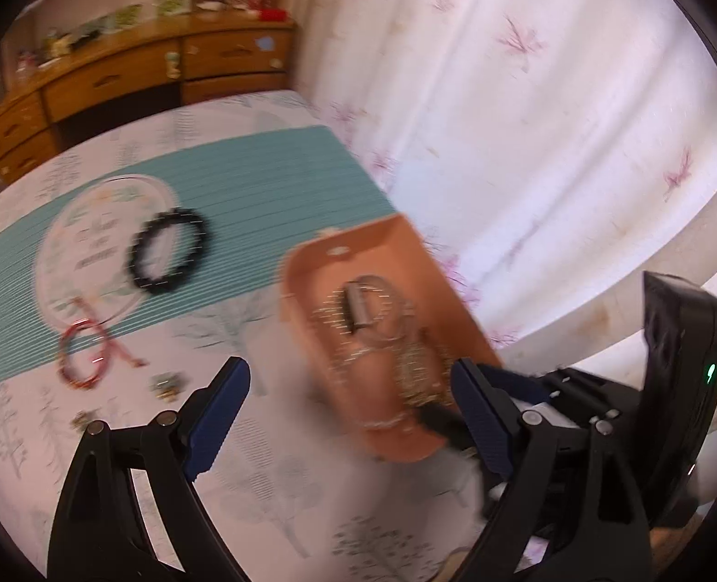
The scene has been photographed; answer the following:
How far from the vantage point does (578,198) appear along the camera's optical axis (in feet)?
0.707

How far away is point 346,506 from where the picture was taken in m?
0.170

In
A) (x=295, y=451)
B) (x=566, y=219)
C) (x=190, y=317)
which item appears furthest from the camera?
(x=566, y=219)

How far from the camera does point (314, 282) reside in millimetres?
248

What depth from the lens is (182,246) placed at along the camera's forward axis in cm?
22.8

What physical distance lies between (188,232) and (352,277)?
169 millimetres

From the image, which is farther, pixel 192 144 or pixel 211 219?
pixel 192 144

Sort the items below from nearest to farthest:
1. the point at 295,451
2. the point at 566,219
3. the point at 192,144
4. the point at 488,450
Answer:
the point at 488,450
the point at 295,451
the point at 566,219
the point at 192,144

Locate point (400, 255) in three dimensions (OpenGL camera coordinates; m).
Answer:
(0.042, 0.036, -0.277)

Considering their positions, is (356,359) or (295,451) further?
(356,359)

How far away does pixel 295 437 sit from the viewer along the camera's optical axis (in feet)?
0.616

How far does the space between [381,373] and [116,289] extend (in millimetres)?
253

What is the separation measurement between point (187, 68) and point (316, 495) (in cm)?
99.8

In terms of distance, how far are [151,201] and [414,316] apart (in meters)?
0.306

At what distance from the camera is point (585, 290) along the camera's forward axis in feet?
0.750

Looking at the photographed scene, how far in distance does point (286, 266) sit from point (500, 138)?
0.299 meters

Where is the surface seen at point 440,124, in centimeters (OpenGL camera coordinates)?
(11.2, 22.1, -31.9)

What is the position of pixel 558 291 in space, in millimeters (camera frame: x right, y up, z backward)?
(228, -4, -263)

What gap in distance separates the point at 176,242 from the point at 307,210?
0.141 m

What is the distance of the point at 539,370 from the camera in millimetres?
272

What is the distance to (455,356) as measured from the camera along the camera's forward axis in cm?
25.5

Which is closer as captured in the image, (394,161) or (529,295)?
(529,295)

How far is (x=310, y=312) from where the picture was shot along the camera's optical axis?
23.3 cm
